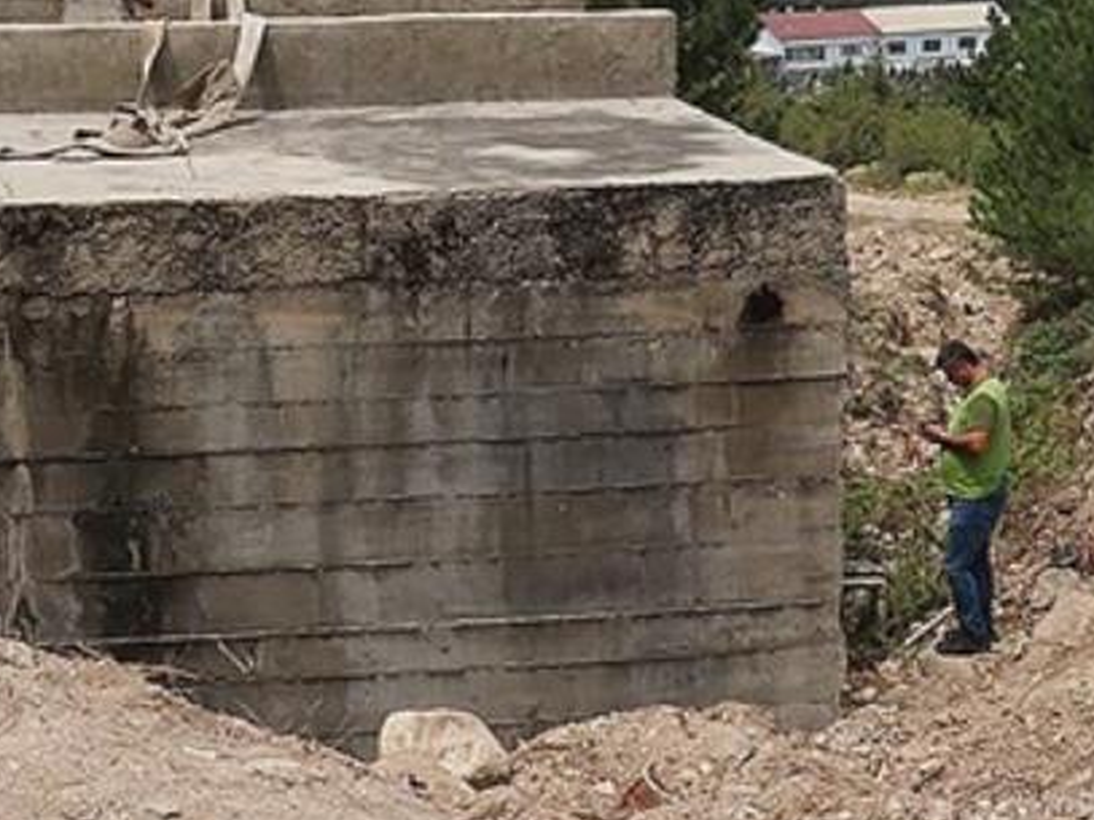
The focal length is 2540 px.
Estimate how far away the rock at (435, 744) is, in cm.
648.0
